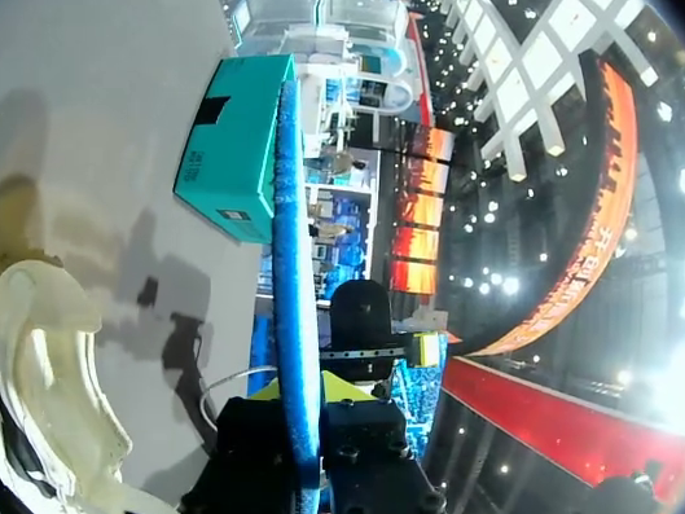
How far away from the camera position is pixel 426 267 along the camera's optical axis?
6.339m

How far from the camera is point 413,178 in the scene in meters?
6.351

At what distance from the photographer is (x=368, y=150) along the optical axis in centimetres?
633.8

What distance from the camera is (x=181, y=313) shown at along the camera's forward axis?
1.350 feet

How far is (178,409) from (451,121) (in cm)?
804.6

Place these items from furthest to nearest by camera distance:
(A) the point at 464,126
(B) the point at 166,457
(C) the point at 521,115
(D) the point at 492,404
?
(A) the point at 464,126 → (C) the point at 521,115 → (D) the point at 492,404 → (B) the point at 166,457

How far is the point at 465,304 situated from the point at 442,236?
1710 millimetres

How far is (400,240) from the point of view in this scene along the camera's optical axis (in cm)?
634.4

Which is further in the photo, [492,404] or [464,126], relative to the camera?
[464,126]

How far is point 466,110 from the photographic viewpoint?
5.978 meters

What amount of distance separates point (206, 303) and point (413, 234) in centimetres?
619.5

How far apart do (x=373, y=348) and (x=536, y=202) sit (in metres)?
5.489

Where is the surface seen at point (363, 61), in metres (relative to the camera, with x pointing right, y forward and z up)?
(0.486, 4.553, 3.999)

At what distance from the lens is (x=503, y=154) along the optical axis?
5.043 m

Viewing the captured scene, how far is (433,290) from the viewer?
630.3 centimetres

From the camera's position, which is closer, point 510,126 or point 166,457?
point 166,457

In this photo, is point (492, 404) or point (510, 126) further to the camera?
point (510, 126)

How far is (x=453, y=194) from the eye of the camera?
6288 millimetres

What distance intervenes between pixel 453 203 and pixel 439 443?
5.853 meters

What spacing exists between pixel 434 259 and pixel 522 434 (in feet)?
14.466

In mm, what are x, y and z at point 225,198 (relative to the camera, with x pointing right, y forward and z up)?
(-170, 372, 88)

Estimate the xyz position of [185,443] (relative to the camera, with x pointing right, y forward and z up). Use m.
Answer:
(-0.304, 0.380, -0.364)

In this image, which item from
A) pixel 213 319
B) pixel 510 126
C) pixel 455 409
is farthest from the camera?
pixel 455 409
